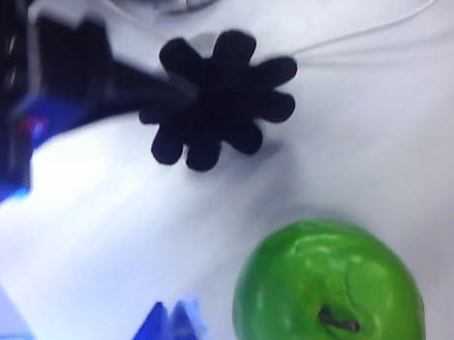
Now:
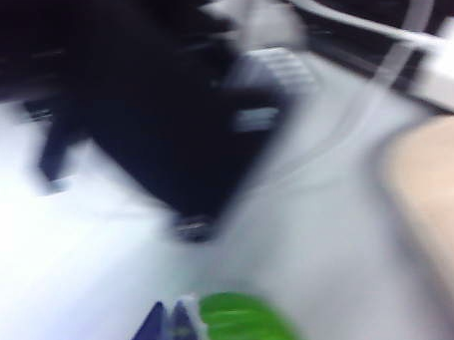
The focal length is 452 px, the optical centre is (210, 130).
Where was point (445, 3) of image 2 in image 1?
out of view
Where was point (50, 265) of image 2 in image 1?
[130, 193]
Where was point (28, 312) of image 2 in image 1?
[111, 237]
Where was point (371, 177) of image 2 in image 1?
out of view
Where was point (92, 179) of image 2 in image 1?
hidden
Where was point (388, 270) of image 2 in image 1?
out of view
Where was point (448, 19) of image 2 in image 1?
out of view
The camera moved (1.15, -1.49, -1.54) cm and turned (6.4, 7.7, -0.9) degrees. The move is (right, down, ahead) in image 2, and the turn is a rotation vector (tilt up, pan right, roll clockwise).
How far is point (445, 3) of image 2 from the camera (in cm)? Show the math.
Match in image 1: out of view, so can't triangulate
Depth ≈ 30.2 cm
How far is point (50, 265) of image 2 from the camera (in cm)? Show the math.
Match in image 1: (130, 193)
Lens distortion: small
Without the rotation = (130, 193) rotated by (-6.4, -7.7, 0.9) degrees = (61, 247)
Shift in y = 247 - 265 = -18 px
Pixels from centre = 247 - 130 = 117 px
Depth = (focal length * move down - pixels from centre * move ahead) / shift = (452 * (-1.49) - 117 * (-1.54)) / (-18) = (-673.48 - (-180.18)) / (-18) = -493.3 / (-18) = 27.4 cm
